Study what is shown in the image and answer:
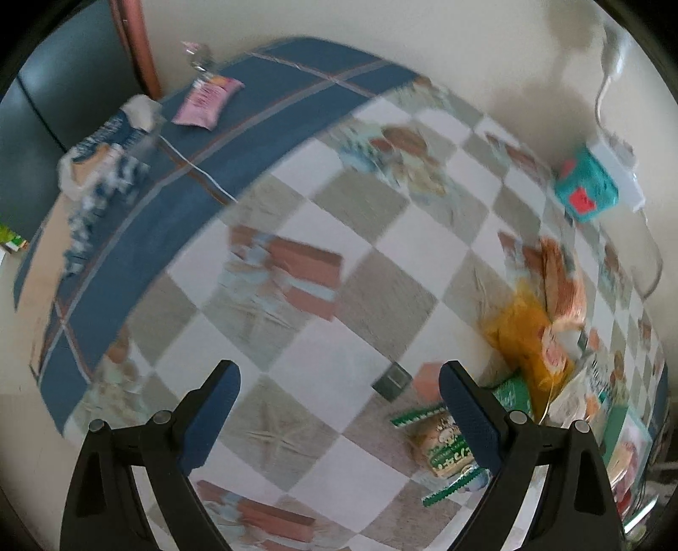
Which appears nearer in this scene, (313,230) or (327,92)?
(313,230)

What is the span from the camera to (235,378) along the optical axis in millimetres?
103

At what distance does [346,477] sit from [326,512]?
0.112 feet

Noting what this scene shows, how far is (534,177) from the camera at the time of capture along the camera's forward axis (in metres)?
0.252

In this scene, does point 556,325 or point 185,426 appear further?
point 556,325

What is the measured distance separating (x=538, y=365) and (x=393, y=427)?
0.116m

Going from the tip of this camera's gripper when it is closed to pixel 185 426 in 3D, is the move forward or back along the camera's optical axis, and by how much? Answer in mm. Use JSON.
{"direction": "back", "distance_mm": 69}

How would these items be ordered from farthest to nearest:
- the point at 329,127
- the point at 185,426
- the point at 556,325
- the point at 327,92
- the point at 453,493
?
1. the point at 327,92
2. the point at 329,127
3. the point at 556,325
4. the point at 453,493
5. the point at 185,426

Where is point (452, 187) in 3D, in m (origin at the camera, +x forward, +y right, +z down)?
(0.222, 0.112, -0.101)

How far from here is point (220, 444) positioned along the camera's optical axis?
0.143 m

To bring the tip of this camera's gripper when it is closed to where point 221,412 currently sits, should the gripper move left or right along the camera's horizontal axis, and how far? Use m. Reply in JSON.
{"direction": "left", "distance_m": 0.045}

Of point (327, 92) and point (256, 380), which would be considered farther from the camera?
point (327, 92)

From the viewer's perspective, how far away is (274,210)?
0.644ft

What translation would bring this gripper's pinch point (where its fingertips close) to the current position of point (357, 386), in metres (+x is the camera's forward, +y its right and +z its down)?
(0.035, 0.014, 0.029)

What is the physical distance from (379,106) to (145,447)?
35.0 cm

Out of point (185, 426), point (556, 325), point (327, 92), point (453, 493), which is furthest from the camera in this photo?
point (327, 92)

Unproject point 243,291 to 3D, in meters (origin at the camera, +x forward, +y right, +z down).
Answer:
(0.176, -0.066, 0.000)

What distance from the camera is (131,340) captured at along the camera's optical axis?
0.508 ft

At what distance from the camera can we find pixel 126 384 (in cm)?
14.5

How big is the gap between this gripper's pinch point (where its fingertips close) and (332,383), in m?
0.043

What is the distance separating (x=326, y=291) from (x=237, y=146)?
0.570 feet

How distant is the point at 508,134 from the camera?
27.3 centimetres

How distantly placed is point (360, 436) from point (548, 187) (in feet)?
1.257

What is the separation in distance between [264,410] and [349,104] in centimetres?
31.9

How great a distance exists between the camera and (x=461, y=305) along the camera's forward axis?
188mm

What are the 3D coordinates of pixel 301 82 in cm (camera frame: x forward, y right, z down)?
(25.8, -4.8, -27.3)

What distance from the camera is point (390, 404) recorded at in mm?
163
